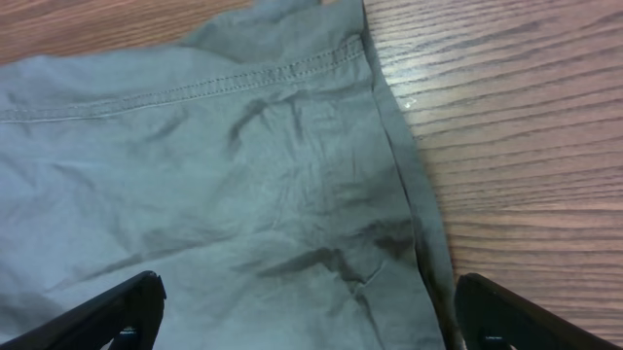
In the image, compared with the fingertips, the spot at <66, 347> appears lower.
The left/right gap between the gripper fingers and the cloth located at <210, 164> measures 8 cm left.
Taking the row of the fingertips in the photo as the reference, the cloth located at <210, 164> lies above it.
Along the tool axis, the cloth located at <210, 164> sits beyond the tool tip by 17 cm.
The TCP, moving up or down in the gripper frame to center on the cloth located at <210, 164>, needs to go 3 cm down.
